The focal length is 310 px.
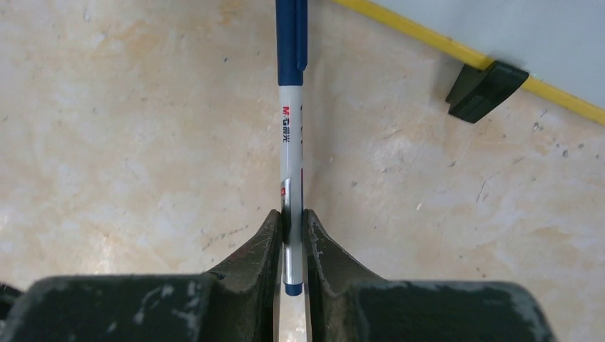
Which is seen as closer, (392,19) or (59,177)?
(392,19)

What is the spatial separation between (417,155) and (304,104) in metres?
0.06

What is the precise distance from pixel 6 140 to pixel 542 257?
0.30 m

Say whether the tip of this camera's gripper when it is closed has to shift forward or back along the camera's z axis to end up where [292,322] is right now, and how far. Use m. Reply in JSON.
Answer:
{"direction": "forward", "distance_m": 0.040}

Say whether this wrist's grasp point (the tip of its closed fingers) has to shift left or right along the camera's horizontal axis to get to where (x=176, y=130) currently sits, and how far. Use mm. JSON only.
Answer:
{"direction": "left", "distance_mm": 63}

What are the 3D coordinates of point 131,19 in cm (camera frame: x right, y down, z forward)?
(-8.4, -7.5, 14.9)

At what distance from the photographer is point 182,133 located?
0.16m

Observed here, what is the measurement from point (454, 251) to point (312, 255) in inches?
4.50

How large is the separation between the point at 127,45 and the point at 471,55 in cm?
15.7

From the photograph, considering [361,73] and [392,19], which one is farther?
[361,73]

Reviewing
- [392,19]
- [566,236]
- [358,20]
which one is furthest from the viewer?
[566,236]

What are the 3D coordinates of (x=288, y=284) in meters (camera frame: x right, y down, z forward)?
(-0.007, 0.052, 0.143)

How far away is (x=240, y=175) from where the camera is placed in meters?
0.17

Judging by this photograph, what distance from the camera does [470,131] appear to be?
15.2 centimetres

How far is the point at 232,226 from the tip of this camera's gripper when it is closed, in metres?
0.04

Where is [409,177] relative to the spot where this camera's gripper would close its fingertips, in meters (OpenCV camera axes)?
(0.059, -0.018, 0.011)

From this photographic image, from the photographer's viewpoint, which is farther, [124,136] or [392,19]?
[124,136]

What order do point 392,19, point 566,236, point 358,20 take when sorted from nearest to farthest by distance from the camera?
point 392,19
point 358,20
point 566,236

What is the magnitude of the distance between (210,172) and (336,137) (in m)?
0.07

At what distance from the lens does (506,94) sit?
116 millimetres

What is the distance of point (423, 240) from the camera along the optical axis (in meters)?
0.17

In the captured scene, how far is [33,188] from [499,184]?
258 mm

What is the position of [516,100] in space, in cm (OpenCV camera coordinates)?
(10.3, -3.5, 14.6)

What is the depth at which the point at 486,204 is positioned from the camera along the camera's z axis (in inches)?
6.32

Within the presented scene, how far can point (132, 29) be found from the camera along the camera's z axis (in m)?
0.15

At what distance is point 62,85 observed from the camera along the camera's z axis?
16.0 cm

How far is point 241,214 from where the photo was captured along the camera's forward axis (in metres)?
0.17
